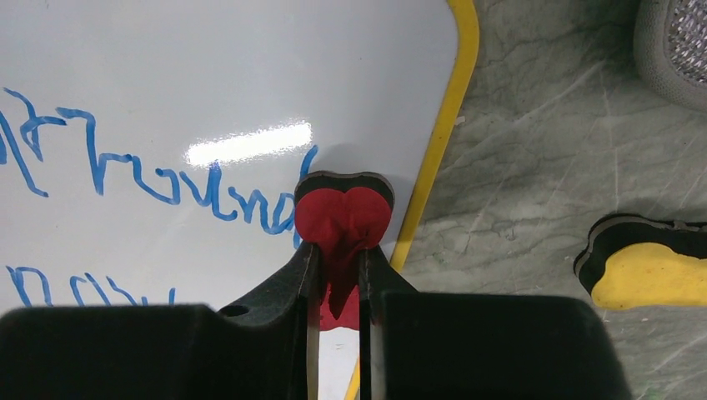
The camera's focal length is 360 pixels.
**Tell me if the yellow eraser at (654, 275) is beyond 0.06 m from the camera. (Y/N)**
Y.

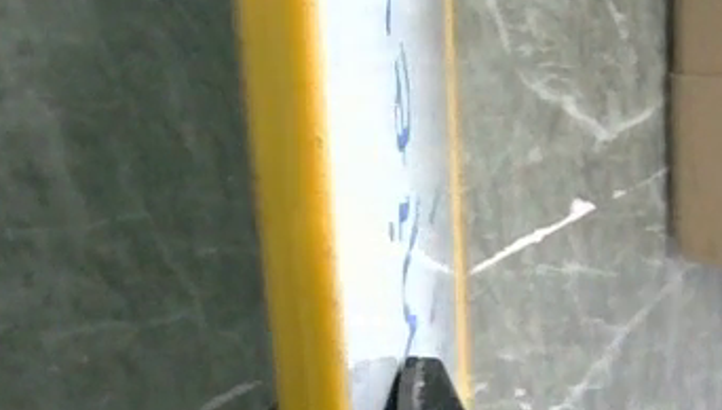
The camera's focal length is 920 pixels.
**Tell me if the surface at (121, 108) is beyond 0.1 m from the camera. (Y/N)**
Y.

